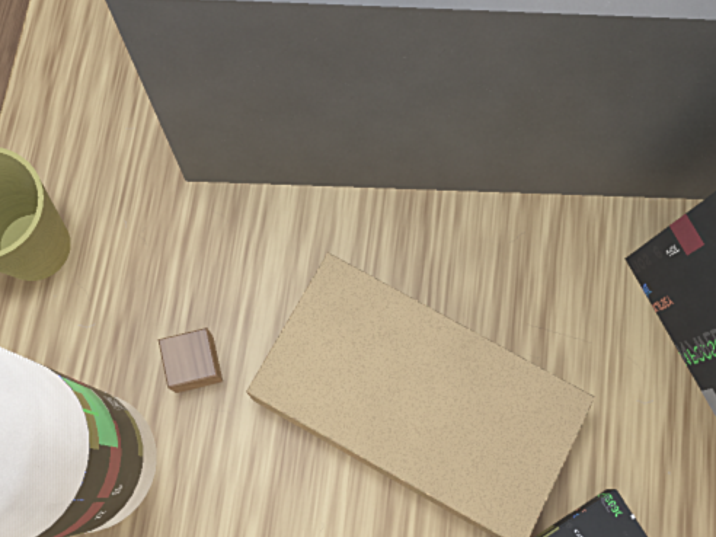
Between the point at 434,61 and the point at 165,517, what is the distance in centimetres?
32.3

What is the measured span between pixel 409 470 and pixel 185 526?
0.152 m

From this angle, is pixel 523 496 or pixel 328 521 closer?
pixel 523 496

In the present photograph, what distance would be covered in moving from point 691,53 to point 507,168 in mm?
157

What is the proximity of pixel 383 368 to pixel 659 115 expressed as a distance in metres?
0.213

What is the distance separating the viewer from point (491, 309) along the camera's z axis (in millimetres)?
545

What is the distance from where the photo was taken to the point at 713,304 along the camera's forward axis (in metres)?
0.479

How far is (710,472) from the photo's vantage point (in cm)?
52.3

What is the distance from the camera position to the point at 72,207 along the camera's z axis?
21.68 inches

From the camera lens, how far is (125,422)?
0.445m

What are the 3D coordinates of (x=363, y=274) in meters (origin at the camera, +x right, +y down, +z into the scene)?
(0.003, 0.004, 0.489)

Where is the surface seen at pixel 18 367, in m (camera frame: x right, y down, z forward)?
(-0.131, 0.038, 0.303)

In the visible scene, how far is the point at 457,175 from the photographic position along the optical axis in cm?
53.9

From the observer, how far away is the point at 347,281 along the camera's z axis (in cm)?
48.8

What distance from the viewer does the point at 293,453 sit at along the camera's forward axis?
1.685ft
